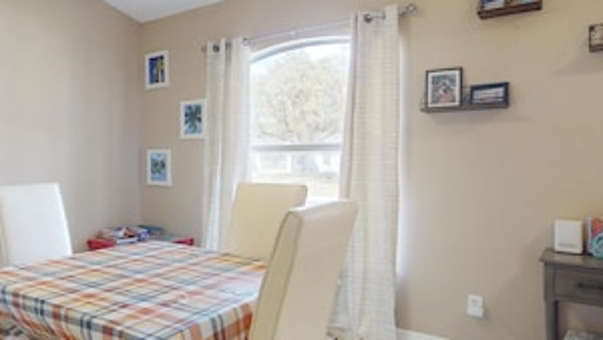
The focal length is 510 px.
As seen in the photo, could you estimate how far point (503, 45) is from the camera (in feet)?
10.1

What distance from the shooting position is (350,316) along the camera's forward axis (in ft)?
11.0

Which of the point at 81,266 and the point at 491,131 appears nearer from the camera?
the point at 81,266

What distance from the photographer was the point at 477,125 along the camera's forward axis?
3.15m

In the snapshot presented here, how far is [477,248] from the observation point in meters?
3.17

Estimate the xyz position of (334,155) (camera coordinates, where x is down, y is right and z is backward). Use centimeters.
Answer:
(-10, 18, -366)

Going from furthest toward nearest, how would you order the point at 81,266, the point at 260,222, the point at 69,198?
the point at 69,198
the point at 260,222
the point at 81,266

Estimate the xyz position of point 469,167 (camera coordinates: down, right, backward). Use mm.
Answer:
(-18, 881, -3168)

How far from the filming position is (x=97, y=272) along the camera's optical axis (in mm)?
1880

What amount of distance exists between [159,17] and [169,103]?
0.75 m

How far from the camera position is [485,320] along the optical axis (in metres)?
3.17

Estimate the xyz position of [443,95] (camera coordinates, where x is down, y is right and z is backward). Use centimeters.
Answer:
(-43, 75, -317)

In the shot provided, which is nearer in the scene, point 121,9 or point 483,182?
point 483,182

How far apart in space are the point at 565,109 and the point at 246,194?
166 centimetres

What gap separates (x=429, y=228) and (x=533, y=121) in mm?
790

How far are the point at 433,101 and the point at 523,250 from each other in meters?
0.92

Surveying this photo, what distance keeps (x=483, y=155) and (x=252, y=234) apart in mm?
1402

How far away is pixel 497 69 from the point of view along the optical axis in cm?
308

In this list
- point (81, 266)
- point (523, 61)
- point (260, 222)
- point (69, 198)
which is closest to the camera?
point (81, 266)

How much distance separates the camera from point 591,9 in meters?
2.88

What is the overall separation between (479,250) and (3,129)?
121 inches

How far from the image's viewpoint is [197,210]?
402 cm

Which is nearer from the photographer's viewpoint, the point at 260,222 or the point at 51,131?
the point at 260,222
